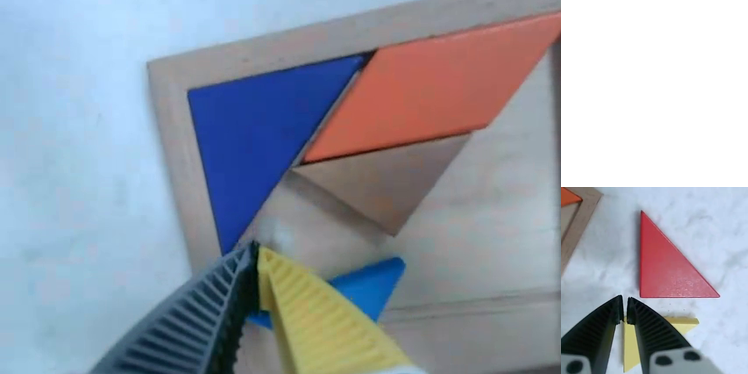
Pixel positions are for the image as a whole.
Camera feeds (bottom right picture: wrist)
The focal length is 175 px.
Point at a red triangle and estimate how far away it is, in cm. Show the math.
Location: (668, 272)
Opposite edges: (639, 291), (681, 253)
Size in pixels = √((681 − 639)² + (291 − 253)²) = 57 px
Actual size ≈ 4.4 cm
Depth = focal length × actual size ÷ size in pixels = 175 × 4.4 ÷ 57 = 13.5 cm
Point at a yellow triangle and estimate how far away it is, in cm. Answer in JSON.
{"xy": [680, 323], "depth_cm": 15.7}
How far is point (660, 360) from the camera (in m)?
0.07
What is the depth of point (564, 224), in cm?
13.0
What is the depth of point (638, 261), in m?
0.14
